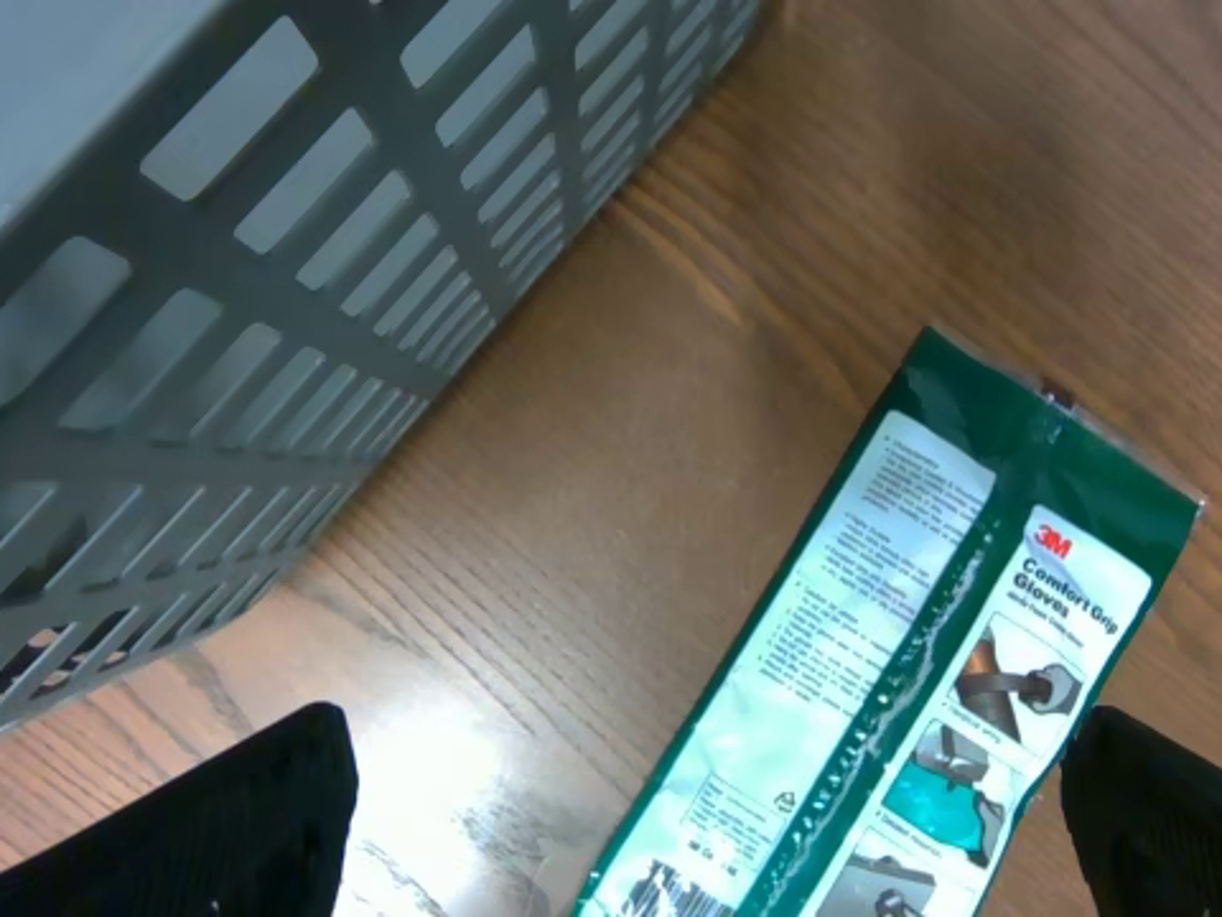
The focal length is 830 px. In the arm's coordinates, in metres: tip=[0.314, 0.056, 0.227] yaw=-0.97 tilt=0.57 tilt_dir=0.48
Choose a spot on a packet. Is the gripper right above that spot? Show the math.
Packet: pixel (966, 584)
Where the gripper would land: (652, 610)
Offset right in the picture ~ 0.123 m
Offset up in the picture ~ 0.011 m
Picture right, in the arm's axes = (cos(yaw), sin(yaw)) = (cos(-0.97), sin(-0.97)) = (0.565, -0.825)
Picture up, in the arm's axes = (-sin(yaw), cos(yaw)) = (0.825, 0.565)
Move = offset right * picture right + offset up * picture up = 0.123 * (0.565, -0.825) + 0.011 * (0.825, 0.565) = (0.079, -0.095) m
New position = tip + move = (0.314, 0.056) + (0.079, -0.095) = (0.393, -0.039) m
Distance to move = sqrt(0.079**2 + (-0.095)**2) = 0.124 m
Lined up (within 0.02 m)? 0.124 >= 0.02, so no
